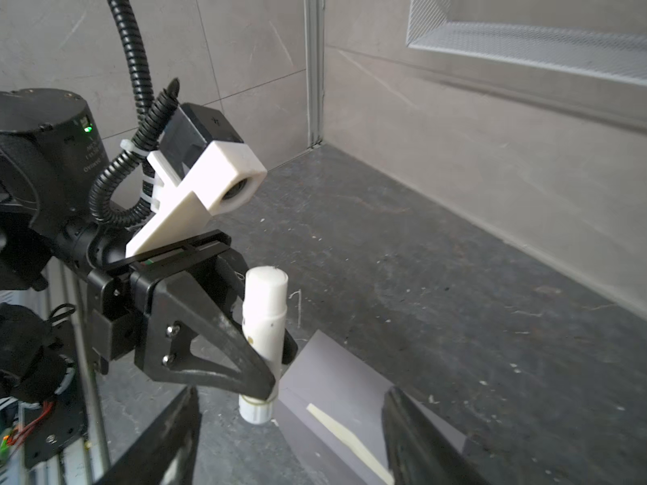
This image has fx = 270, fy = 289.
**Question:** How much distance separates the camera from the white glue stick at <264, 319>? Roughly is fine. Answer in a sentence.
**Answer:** The camera is separated from the white glue stick at <264, 319> by 14 cm.

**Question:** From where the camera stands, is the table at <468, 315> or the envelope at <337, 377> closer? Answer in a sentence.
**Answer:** Comparing how far the table at <468, 315> and the envelope at <337, 377> are from the camera, the nearer is the envelope.

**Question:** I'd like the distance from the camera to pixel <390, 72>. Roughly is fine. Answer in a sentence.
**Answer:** From the viewpoint of this photo, pixel <390, 72> is 62 cm away.

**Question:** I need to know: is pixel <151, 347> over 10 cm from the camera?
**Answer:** Yep.

